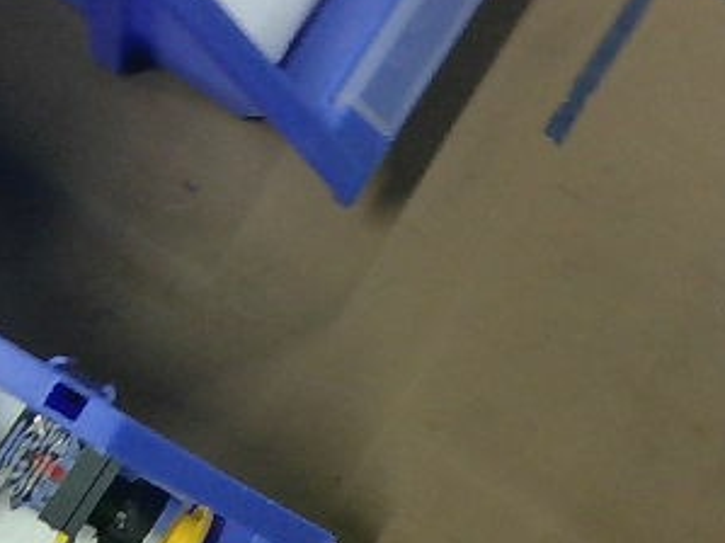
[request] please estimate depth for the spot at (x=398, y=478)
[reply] 0.460 m
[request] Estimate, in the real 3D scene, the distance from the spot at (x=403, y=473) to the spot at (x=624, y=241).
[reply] 0.138 m
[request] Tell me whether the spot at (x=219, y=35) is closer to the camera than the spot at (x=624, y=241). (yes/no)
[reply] yes
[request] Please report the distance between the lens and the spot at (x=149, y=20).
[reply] 0.373 m
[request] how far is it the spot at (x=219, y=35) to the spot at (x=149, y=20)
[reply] 0.044 m
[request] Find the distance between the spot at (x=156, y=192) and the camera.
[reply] 0.448 m
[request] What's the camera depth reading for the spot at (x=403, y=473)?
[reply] 0.460 m
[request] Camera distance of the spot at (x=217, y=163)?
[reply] 0.454 m
